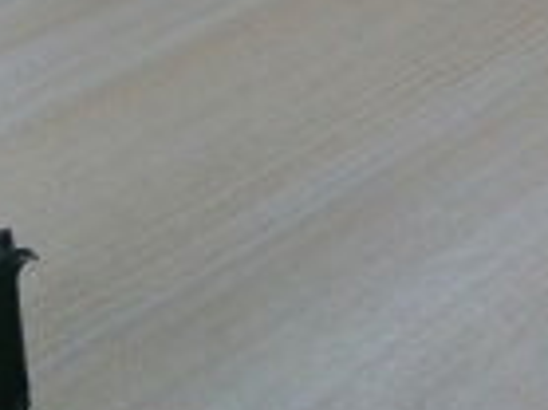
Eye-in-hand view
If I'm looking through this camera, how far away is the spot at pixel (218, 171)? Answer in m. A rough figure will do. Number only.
0.15
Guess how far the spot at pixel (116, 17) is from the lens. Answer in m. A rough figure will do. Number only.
0.18
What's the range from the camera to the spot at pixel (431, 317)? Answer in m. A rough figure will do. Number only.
0.13
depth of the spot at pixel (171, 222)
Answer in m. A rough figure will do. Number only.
0.15
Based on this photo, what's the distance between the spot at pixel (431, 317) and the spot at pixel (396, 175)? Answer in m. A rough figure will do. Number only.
0.03
